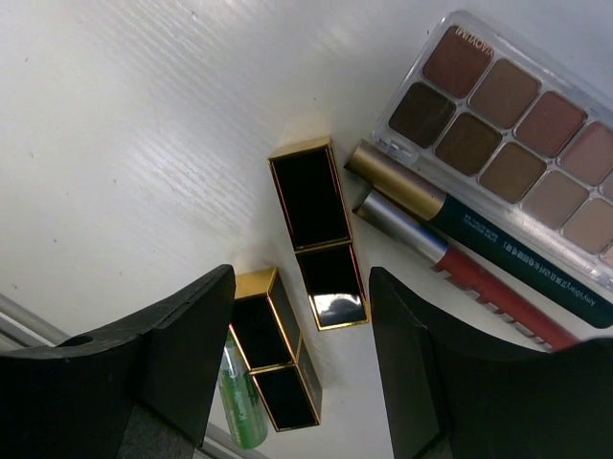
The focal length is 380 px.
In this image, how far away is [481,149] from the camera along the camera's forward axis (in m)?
0.140

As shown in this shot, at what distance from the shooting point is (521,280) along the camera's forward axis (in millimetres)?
156

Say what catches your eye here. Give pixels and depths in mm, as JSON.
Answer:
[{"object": "pinkish flat palette", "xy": [512, 134], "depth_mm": 138}, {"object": "green tube", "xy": [240, 403], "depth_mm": 179}]

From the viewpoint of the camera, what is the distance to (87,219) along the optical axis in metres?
0.165

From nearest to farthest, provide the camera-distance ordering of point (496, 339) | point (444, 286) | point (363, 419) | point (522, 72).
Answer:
point (496, 339) < point (522, 72) < point (444, 286) < point (363, 419)

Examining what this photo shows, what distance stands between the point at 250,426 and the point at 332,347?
57 millimetres

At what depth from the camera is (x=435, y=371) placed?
6.8cm

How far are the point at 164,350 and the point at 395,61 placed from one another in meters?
0.119

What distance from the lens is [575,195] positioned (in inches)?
5.69

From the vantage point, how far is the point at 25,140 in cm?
15.3

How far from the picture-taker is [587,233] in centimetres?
15.0

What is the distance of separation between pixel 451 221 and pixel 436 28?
69mm

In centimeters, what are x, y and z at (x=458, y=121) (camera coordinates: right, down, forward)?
(5.3, -3.9, 13.7)

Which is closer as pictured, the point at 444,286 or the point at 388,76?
the point at 388,76

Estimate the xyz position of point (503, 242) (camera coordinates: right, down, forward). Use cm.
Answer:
(7.4, 0.6, 14.7)

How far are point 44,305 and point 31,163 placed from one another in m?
0.072

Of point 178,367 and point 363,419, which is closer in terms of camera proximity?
point 178,367

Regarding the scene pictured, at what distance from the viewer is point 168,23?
135 mm
